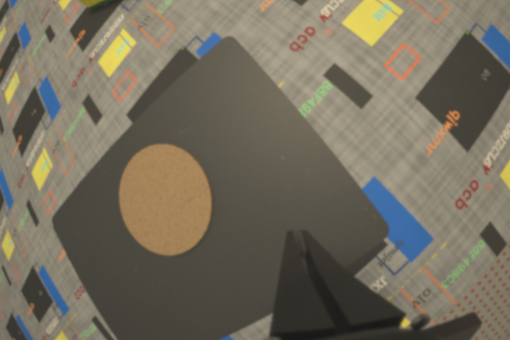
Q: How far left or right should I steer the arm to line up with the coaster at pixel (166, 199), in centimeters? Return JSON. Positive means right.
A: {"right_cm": -9.2}
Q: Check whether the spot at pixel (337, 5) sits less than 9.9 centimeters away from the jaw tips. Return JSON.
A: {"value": false}
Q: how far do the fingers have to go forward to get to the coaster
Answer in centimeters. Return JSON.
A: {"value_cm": 11.2}
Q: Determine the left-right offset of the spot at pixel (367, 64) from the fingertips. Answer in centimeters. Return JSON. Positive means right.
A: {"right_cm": 7.5}
